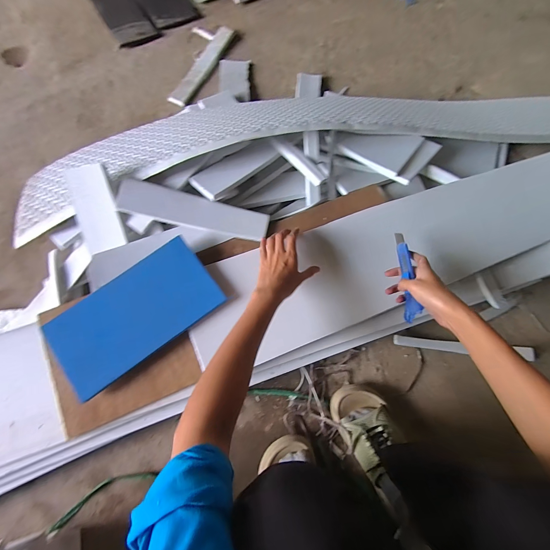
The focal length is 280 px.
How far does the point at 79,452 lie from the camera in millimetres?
488

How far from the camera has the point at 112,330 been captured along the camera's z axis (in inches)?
18.98

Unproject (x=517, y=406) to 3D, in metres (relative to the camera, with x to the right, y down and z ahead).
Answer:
(0.268, 0.146, 0.307)

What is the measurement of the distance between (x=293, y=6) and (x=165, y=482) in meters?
1.17

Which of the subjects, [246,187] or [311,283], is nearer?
[311,283]

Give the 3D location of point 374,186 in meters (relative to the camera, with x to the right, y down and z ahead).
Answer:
(0.211, -0.187, 0.587)

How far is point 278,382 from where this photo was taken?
0.56 metres

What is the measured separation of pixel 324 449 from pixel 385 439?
0.12m

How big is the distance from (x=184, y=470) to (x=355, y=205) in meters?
0.52

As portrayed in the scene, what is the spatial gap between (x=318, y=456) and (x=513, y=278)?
0.52 metres

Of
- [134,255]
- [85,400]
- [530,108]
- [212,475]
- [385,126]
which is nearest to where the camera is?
[212,475]

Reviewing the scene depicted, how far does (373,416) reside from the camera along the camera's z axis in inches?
19.70

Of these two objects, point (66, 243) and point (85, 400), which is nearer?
point (85, 400)

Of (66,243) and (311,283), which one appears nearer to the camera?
(311,283)

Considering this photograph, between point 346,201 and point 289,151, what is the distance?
164 mm

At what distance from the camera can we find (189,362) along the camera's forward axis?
1.614 feet

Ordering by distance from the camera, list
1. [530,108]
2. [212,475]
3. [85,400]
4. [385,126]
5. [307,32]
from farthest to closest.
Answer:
[307,32] > [530,108] > [385,126] > [85,400] > [212,475]

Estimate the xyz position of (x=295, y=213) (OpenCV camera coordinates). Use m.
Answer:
(0.042, -0.128, 0.579)

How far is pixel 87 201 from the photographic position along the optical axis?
1.701 feet

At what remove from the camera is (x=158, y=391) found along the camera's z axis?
48.3 cm

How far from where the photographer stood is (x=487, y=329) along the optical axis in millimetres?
335

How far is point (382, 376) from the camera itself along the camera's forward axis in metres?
0.57

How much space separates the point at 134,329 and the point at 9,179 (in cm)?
57.0
